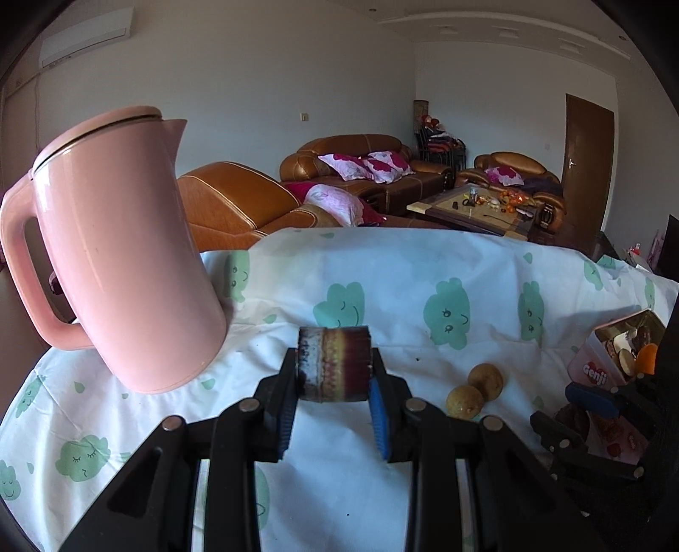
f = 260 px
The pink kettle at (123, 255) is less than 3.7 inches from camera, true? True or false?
False.
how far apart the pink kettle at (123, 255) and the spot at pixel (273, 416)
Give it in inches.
roughly 5.7 inches
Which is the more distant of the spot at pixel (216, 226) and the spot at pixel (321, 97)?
My answer is the spot at pixel (321, 97).
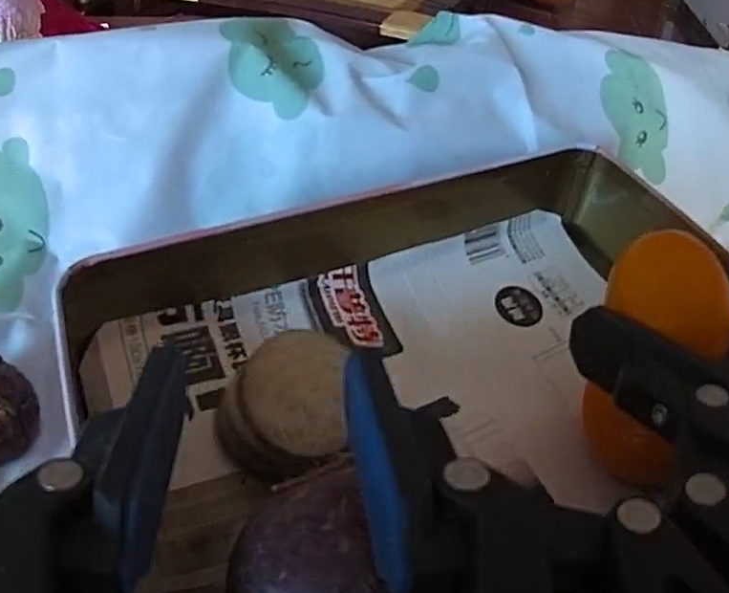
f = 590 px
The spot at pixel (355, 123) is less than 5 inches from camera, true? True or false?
False.
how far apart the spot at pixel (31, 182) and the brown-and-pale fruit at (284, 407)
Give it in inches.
roughly 5.1 inches
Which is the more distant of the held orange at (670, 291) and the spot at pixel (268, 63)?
My answer is the spot at pixel (268, 63).
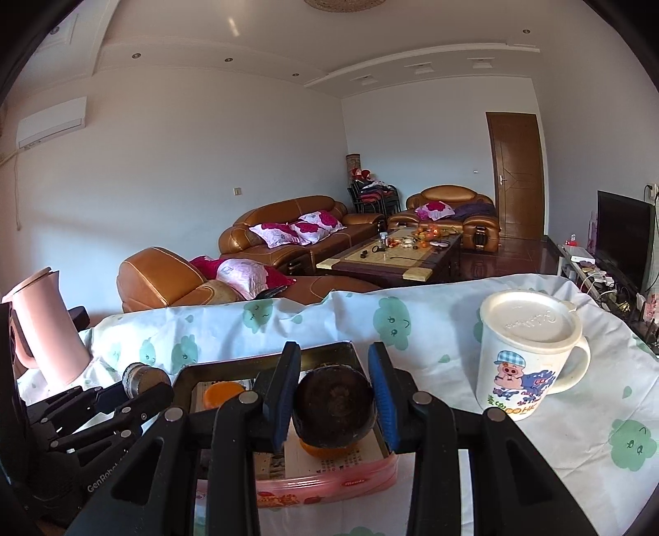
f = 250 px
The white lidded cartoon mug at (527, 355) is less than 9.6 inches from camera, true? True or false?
True.
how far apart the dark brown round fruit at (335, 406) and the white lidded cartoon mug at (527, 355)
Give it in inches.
roughly 5.6 inches
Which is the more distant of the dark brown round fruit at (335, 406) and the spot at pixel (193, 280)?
My answer is the spot at pixel (193, 280).
